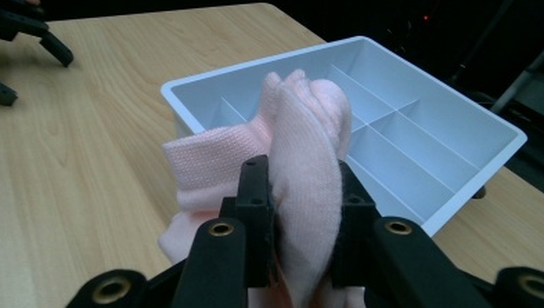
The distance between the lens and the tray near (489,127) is 33.9 centimeters.
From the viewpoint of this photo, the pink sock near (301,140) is 8.1 centimeters away.
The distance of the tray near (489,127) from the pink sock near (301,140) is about 35.1 centimeters.
